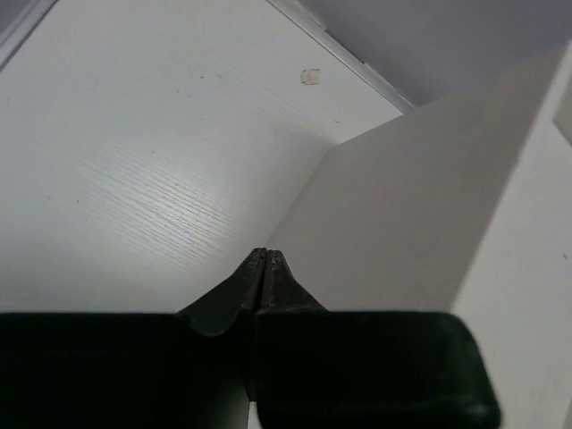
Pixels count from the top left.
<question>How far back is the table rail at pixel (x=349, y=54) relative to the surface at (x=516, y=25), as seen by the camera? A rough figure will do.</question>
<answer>~12 centimetres.</answer>
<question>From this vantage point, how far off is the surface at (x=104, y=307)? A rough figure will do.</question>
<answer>~35 centimetres.</answer>
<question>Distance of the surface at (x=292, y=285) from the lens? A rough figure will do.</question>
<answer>~10 centimetres.</answer>
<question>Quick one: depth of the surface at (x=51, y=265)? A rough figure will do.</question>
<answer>~33 centimetres.</answer>
